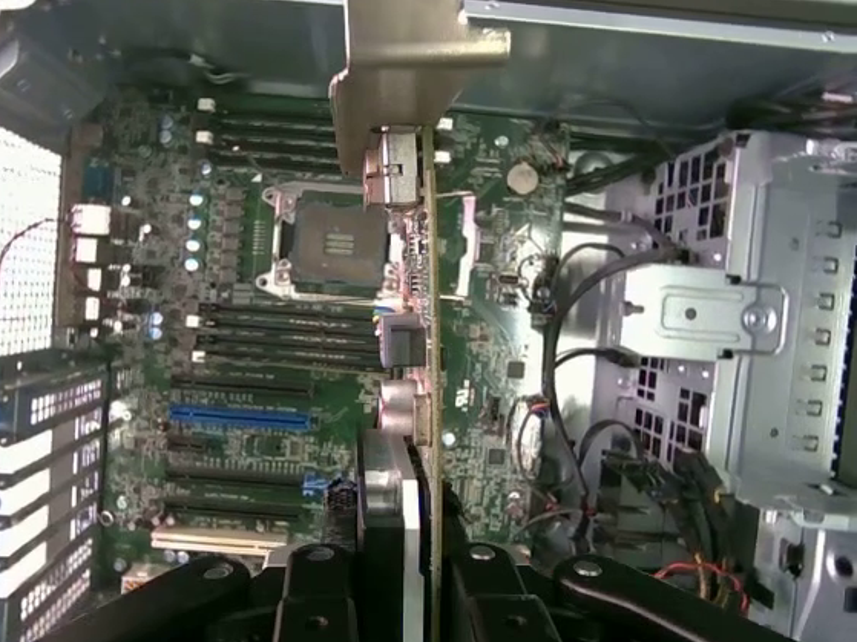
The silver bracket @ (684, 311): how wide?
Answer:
4.9 cm
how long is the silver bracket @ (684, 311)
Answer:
8.6 cm
